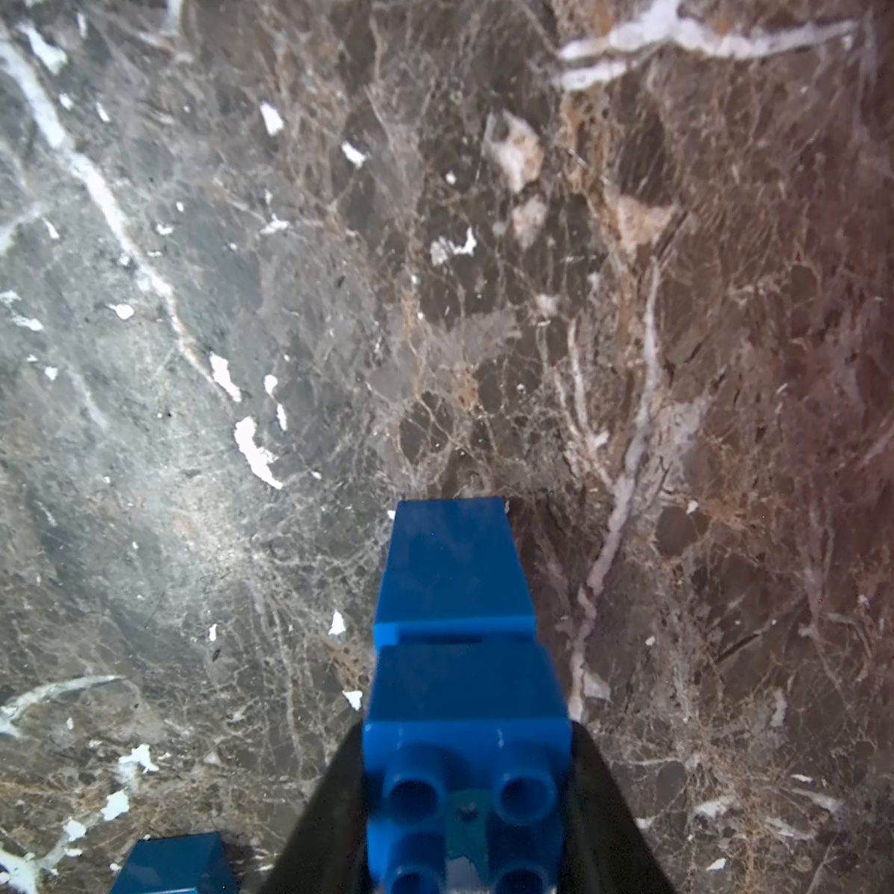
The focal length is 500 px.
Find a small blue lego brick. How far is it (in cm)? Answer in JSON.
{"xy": [170, 864], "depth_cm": 18.1}
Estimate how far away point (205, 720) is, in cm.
17.3
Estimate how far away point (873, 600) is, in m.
0.168
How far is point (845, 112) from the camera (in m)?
0.124
